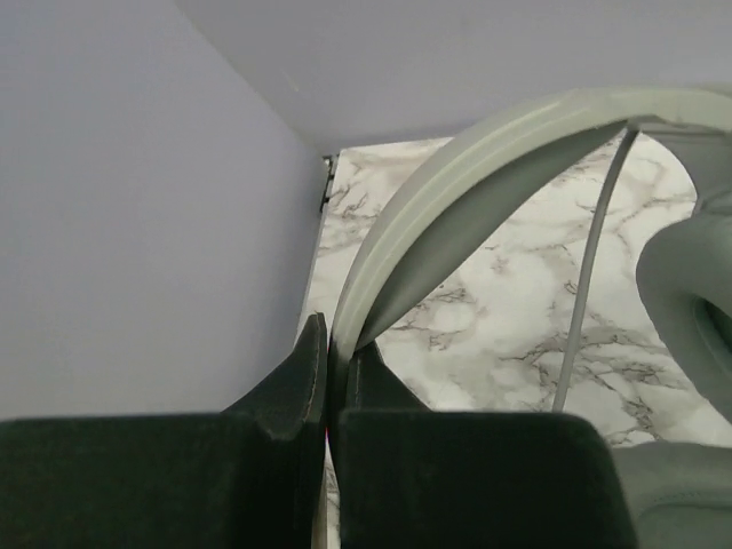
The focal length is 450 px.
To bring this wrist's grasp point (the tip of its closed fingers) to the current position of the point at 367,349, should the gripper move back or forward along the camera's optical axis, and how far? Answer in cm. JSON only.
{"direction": "back", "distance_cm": 3.0}

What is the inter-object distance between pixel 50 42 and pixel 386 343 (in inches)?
13.00

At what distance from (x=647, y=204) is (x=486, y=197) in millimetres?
314

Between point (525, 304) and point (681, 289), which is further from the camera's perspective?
point (525, 304)

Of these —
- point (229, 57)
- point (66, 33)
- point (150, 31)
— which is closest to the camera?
point (66, 33)

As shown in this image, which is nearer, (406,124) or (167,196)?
(167,196)

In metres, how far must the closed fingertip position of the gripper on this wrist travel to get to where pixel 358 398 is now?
0.063

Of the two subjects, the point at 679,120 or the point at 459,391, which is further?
the point at 459,391

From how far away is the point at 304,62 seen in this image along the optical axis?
405 millimetres

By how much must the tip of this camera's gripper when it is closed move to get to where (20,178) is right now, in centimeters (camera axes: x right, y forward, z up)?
(-20.7, 12.2, 8.1)

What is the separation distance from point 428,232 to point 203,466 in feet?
0.286

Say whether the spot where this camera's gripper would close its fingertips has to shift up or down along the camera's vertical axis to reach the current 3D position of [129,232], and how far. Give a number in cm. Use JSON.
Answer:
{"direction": "up", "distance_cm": 5.4}

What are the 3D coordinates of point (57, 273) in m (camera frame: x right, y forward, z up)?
(-0.204, 0.290, 0.004)

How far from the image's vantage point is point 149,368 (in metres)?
0.349

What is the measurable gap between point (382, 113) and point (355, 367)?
39.8 centimetres

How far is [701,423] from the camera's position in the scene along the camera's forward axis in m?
0.296

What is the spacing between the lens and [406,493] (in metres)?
0.031

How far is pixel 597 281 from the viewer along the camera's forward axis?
1.156 ft

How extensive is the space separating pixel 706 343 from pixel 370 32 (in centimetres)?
32.5

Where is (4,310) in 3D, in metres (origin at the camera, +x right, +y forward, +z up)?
(-0.218, 0.265, -0.018)

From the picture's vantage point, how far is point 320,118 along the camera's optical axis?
1.573 feet

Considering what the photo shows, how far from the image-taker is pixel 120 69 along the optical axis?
32.5 cm

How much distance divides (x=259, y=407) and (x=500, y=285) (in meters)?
0.332

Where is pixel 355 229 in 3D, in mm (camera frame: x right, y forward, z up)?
(-15, 467, 53)

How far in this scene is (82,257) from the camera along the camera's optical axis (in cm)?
30.4

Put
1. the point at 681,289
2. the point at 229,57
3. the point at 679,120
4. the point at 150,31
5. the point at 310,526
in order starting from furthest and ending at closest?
the point at 229,57, the point at 150,31, the point at 681,289, the point at 679,120, the point at 310,526

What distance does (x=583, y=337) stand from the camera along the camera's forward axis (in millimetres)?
344
